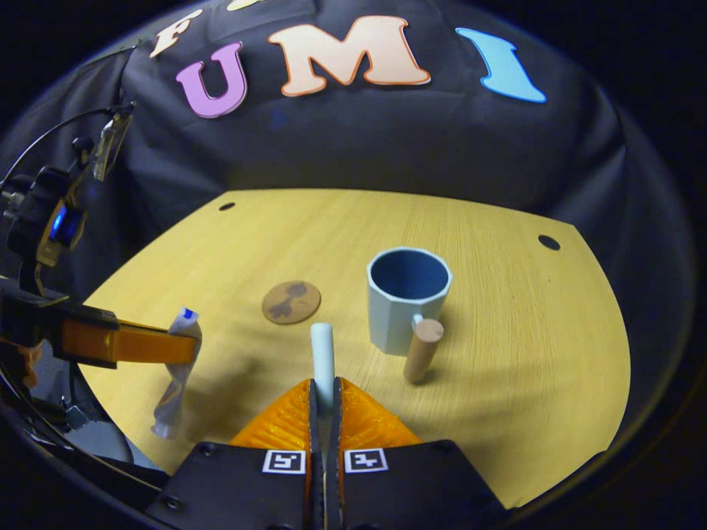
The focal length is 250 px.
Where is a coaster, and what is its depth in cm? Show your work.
Pixel: (291, 301)
Edges: (262, 302), (320, 302)
Size in the image = 320 − 262 = 58 px
Physical size ≈ 7.5 cm
Distance from the camera = focal length × physical size ÷ size in the image = 250 × 7.5 ÷ 58 = 32.3 cm
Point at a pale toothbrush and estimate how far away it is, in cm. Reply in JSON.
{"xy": [322, 353], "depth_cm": 13.4}
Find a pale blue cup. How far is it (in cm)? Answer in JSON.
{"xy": [405, 305], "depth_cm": 16.4}
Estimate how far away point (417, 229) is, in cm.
40.7
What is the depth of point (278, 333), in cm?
26.9
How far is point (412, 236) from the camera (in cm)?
38.8
